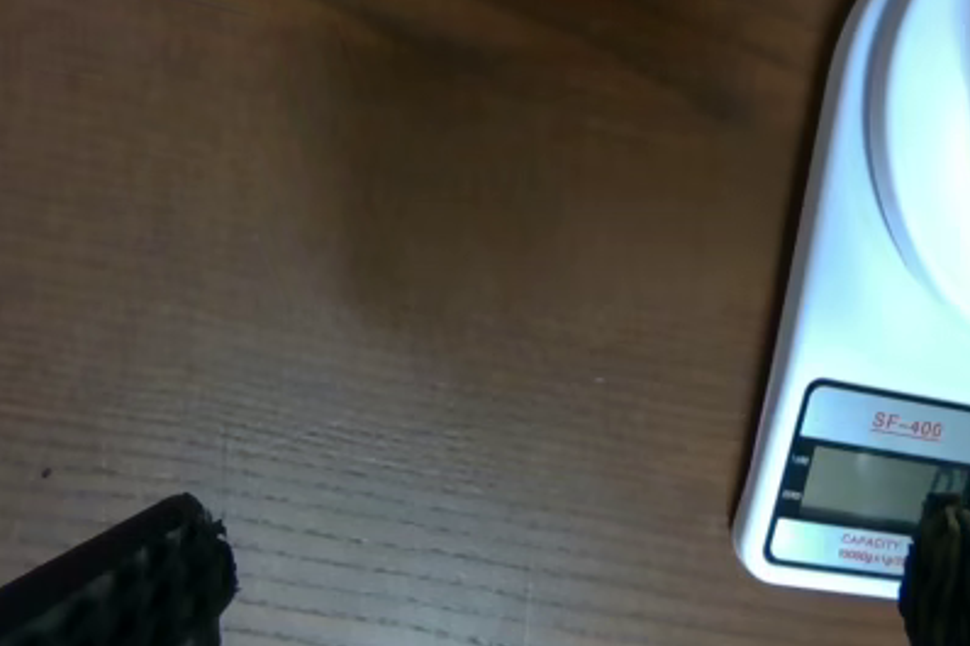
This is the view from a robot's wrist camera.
- Do you know how wide the display is (meters)? No need to be exact.
= 0.02
- How far is the display seen at (x=866, y=483) from the white scale seen at (x=963, y=386) (meters)? No need to be exact.
= 0.04
